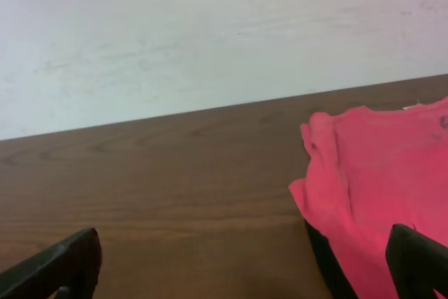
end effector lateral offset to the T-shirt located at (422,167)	22cm right
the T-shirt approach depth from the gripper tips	24cm
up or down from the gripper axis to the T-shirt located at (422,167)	down
